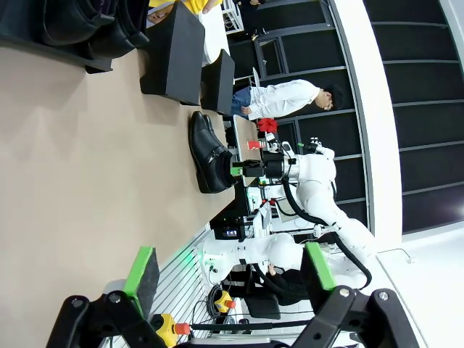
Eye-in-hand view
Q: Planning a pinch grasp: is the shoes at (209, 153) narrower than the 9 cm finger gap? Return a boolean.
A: False
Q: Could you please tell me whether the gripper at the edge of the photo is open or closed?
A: The gripper is open, with its two fingers spread wide apart.
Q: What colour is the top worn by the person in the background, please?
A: The person is wearing a white top.
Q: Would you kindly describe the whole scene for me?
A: The photo looks sideways across a beige work surface with black footwear and dark boxes on it, and a gripper's fingers reach in from the edge. Beyond the surface are white robot arms with black cables, and a person stands in the background. Large dark window panes with pale frames line the far side of the room.
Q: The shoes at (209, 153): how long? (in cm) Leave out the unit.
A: 26.8
